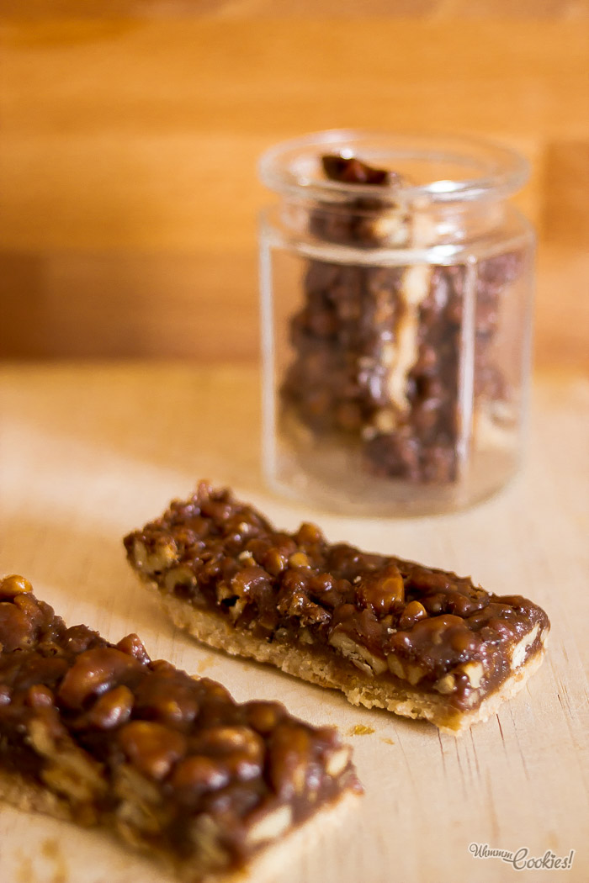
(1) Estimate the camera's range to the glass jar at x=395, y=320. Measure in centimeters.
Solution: 40.6 cm
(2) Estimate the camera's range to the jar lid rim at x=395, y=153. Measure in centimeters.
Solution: 45.0 cm
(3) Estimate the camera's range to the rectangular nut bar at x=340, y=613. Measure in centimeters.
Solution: 34.0 cm
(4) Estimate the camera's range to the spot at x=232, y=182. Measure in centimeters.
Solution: 51.2 cm
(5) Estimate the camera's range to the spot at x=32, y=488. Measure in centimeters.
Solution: 43.4 cm
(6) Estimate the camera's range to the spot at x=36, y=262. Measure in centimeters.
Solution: 52.5 cm
